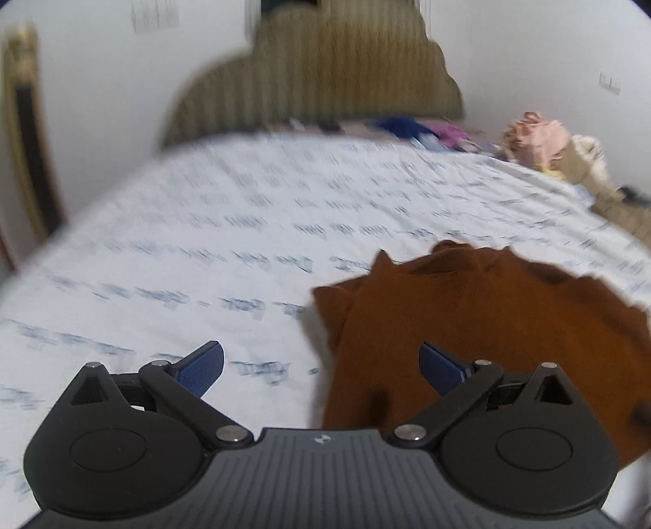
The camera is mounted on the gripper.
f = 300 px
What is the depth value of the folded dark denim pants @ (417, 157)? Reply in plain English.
I'd need a view that shows the folded dark denim pants, and this one doesn't.

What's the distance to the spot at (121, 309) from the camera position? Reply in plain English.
From where the picture was taken, the spot at (121, 309) is about 23.0 centimetres away.

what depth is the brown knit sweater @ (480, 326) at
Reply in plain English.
As far as I can tell, the brown knit sweater @ (480, 326) is 22.8 centimetres from the camera.

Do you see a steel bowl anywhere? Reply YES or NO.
NO

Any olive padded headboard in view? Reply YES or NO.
YES

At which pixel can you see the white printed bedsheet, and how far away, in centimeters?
(203, 244), 32.1 centimetres

